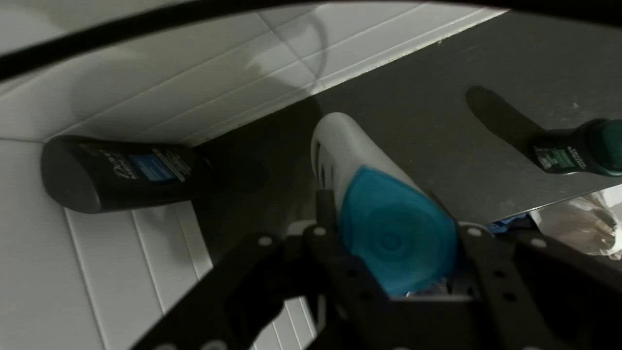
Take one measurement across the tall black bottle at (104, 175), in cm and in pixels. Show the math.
True span ≈ 19.0 cm
Opposite edges: (40, 170), (212, 185)
Span in pixels = √((212 - 40)² + (185 - 170)²) = 173 px
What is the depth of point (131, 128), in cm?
35.9
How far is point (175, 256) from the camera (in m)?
0.427
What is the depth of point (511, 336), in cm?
7.2
